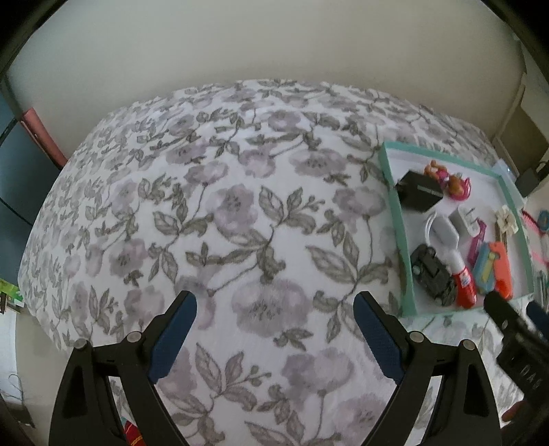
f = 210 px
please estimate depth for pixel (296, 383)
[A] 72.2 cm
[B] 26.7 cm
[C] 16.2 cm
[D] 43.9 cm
C

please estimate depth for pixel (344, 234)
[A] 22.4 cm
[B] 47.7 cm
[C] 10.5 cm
A

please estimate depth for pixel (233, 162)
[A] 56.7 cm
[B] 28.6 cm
B

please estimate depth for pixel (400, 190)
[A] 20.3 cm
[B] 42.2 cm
A

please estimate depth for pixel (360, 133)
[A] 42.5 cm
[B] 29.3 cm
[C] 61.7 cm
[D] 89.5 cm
B

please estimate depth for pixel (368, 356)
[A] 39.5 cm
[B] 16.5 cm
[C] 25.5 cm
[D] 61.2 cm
B

